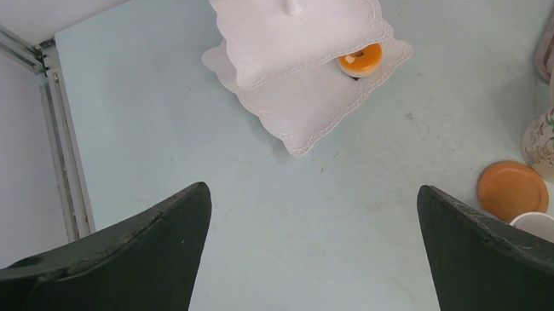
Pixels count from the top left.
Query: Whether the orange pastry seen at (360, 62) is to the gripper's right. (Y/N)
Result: Y.
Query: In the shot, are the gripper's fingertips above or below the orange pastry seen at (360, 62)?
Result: Below.
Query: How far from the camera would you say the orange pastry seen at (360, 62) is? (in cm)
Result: 54.0 centimetres.
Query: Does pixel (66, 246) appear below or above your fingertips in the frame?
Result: Below.
